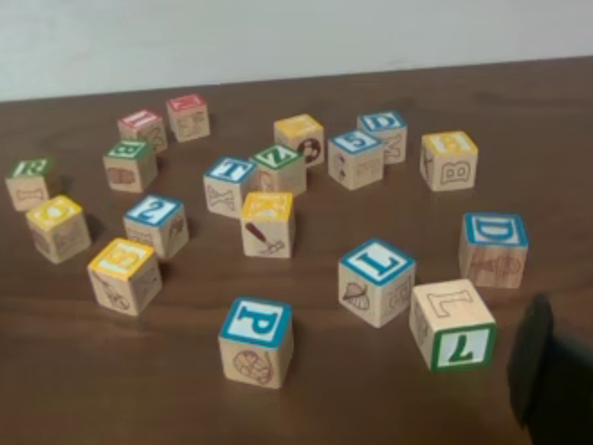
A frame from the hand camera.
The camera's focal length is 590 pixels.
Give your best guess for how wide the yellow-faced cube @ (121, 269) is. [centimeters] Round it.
That'd be about 5 cm.
